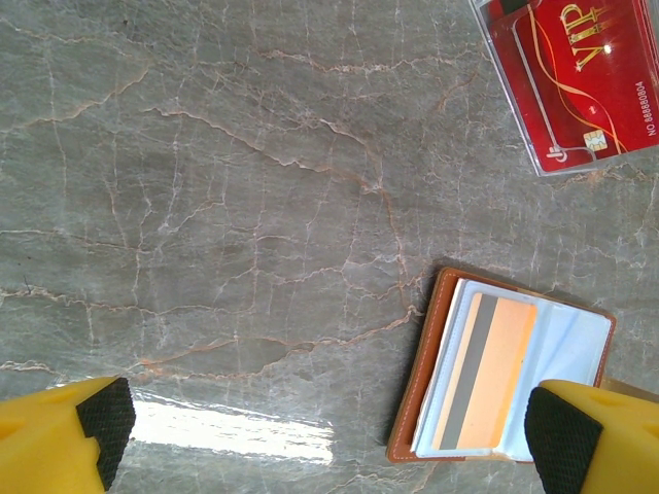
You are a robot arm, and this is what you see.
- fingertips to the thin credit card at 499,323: 16 cm
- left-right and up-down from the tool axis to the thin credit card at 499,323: right by 9 cm, down by 6 cm
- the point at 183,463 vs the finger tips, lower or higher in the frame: lower
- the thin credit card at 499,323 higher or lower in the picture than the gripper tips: higher
